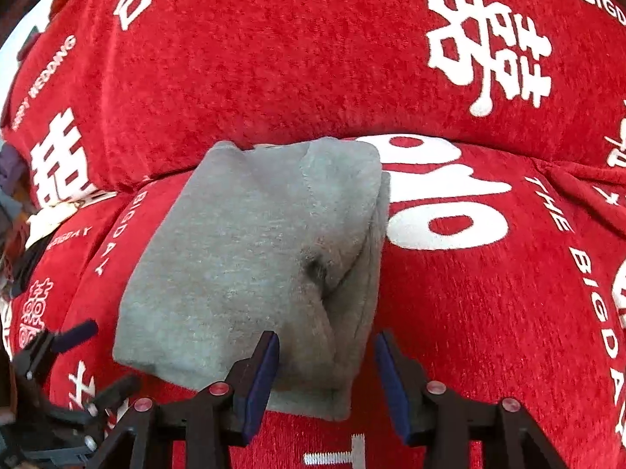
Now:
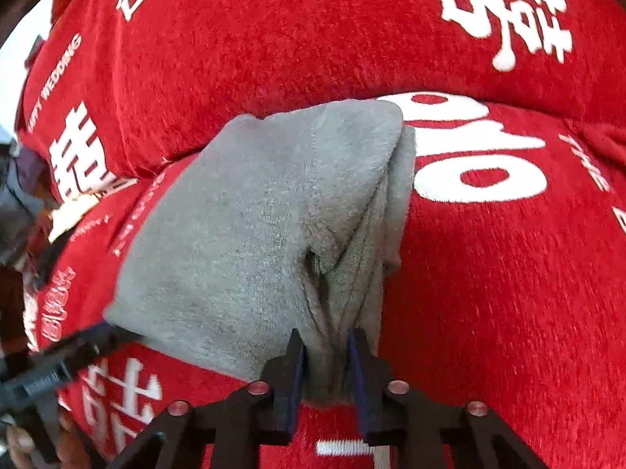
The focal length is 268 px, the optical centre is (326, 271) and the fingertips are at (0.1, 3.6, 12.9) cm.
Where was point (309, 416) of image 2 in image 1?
[297, 432]
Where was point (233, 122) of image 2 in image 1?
[220, 153]
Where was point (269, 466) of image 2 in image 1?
out of view
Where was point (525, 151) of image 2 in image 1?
[492, 197]
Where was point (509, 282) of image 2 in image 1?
[465, 323]
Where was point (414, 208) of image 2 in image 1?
[385, 254]
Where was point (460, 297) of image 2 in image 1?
[420, 336]
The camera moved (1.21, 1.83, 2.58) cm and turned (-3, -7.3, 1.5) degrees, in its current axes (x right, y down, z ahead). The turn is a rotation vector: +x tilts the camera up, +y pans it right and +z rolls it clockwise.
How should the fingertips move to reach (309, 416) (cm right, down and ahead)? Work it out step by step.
Match in image 1: (297, 432)
Lens distortion: too large to triangulate
Estimated depth ≈ 12.9 cm
Right of the camera ≈ -0.9 cm
Down from the camera ≈ 7.8 cm
Offset = (right, down, depth) − fingertips = (-0.9, 7.8, 12.9) − (0.1, 3.6, 12.9) = (-1.0, 4.2, 0.0) cm
Between the fingers? no
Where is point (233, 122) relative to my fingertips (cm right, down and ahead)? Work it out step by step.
Match in image 1: (220, 153)
Lens distortion: too large to triangulate
Estimated depth ≈ 25.4 cm
Right of the camera ≈ -10.5 cm
Down from the camera ≈ -16.9 cm
Offset = (right, down, depth) − fingertips = (-10.5, -16.9, 25.4) − (0.1, 3.6, 12.9) = (-10.6, -20.5, 12.5) cm
Between the fingers? no
